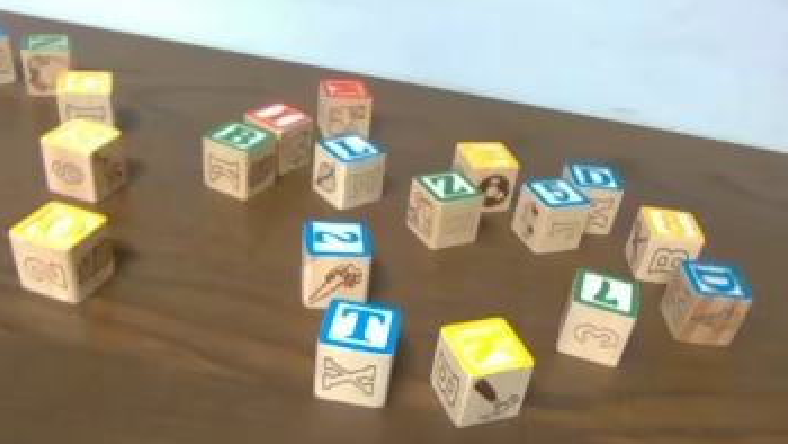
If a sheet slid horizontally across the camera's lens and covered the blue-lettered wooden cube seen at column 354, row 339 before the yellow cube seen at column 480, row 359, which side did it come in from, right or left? left
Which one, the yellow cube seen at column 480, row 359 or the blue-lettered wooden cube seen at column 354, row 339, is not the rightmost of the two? the blue-lettered wooden cube
